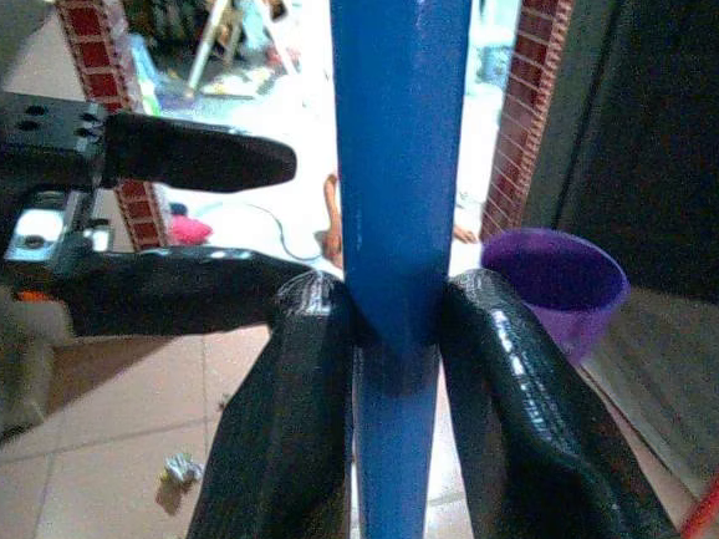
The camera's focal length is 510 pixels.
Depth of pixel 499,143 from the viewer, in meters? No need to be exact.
It's roughly 1.28m from the lens.

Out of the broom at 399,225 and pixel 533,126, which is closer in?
It's the broom at 399,225.

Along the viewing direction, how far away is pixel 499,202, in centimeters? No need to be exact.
Around 132cm.

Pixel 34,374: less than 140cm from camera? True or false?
true

